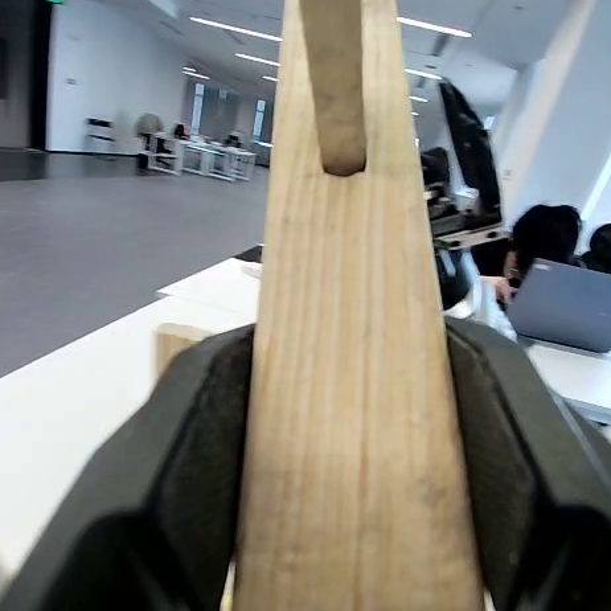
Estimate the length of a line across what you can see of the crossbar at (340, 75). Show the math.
Physical size ~ 1.1 cm
Opposite edges: (309, 77), (361, 75)
Size in the image = sqrt((361 - 309)**2 + (77 - 75)**2) = 52 px
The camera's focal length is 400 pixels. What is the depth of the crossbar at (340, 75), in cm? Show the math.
Distance from the camera = focal length * physical size / size in the image = 400 * 1.1 / 52 = 8.5 cm
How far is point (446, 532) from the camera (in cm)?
6.8
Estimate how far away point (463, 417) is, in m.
0.072
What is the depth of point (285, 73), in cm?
11.6
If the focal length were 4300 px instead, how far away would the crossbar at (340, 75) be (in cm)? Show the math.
Distance from the camera = focal length * physical size / size in the image = 4300 * 1.1 / 52 = 91.0 cm
